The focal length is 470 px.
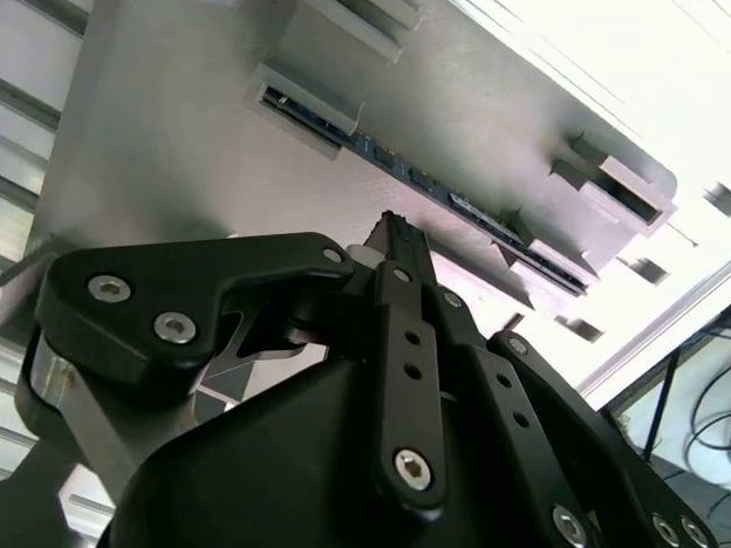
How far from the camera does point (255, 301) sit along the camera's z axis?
10.2cm

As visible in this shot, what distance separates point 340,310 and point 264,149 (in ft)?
0.292

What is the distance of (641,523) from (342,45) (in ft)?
0.506

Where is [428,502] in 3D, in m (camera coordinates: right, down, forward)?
(0.008, 0.031, 0.062)

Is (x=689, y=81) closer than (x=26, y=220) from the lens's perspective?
Yes

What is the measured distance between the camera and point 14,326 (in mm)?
181

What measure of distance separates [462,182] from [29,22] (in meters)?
0.166

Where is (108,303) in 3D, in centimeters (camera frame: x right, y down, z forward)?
(-4.1, 0.5, 7.3)

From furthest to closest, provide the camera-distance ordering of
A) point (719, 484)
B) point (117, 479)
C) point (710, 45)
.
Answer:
point (719, 484)
point (710, 45)
point (117, 479)

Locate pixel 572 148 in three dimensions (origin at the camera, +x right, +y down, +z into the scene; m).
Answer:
(0.078, -0.047, 0.174)

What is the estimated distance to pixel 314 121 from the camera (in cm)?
14.7

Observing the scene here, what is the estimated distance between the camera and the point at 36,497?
88 mm

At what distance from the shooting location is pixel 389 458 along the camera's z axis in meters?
0.065

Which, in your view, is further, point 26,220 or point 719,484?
point 719,484

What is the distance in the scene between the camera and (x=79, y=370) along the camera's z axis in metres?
0.073

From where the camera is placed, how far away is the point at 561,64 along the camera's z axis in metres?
0.164

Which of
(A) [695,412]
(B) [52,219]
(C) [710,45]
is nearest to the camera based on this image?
(C) [710,45]

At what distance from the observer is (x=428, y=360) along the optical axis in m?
0.092

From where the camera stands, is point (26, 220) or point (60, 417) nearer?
point (60, 417)

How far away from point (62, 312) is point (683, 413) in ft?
4.952

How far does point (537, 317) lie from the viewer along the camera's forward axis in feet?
0.697

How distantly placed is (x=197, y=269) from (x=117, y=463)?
0.037 metres

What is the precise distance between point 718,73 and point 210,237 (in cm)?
20.2
